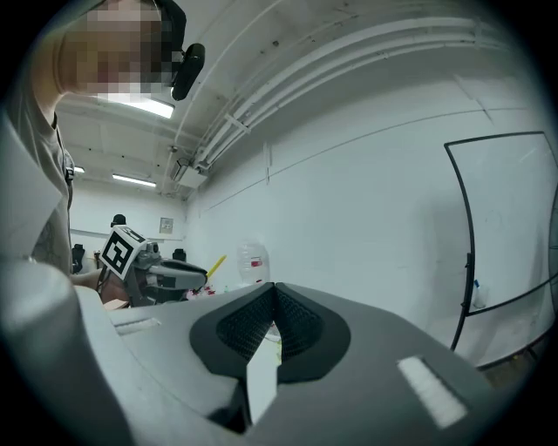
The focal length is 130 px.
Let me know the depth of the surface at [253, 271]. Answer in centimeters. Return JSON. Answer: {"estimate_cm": 131.1}
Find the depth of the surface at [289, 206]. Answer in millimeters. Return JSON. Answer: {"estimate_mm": 1320}
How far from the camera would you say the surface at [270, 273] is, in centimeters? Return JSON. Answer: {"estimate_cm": 137.3}
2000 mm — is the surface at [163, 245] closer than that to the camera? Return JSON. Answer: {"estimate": false}
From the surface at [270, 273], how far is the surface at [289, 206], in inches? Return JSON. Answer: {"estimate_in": 29.4}
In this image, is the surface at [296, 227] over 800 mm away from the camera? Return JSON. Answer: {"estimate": true}
